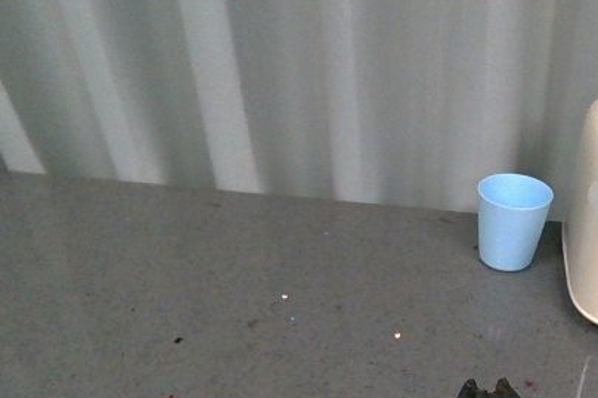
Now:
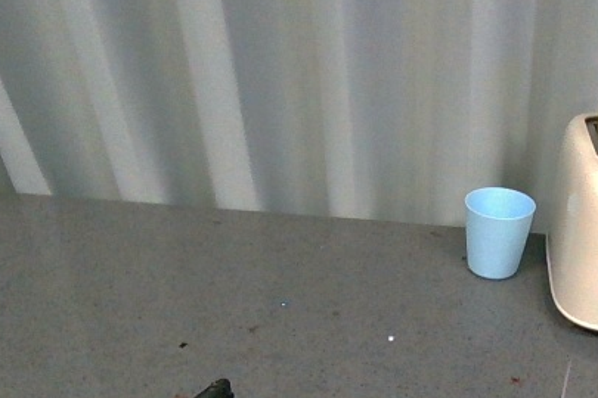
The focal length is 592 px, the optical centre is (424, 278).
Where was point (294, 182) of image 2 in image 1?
[298, 163]
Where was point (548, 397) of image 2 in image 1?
out of view
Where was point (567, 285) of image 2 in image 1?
[586, 281]
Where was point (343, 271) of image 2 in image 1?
[348, 261]
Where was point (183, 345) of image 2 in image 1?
[179, 340]
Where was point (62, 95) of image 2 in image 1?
[53, 68]
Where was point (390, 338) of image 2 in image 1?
[396, 335]
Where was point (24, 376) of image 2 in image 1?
[10, 373]
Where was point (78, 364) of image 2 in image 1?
[68, 360]
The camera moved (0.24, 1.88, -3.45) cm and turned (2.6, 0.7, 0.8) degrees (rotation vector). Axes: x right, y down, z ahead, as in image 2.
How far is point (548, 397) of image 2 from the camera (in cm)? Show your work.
In image 1: out of view, so can't triangulate
Depth ≈ 50.6 cm
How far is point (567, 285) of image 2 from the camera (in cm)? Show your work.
In image 1: (586, 281)
Lens distortion: small
Without the rotation = (586, 281) rotated by (-2.6, -0.7, -0.8) degrees = (579, 306)
Shift in y = 306 - 285 = 21 px
Pixels from centre = 306 - 278 = 28 px
Depth = (focal length · move down - pixels from centre · move ahead) / shift = (592 · 1.88 - 28 · (-3.45)) / 21 = (1112.96 - (-96.6)) / 21 = 1209.56 / 21 = 57.6 cm
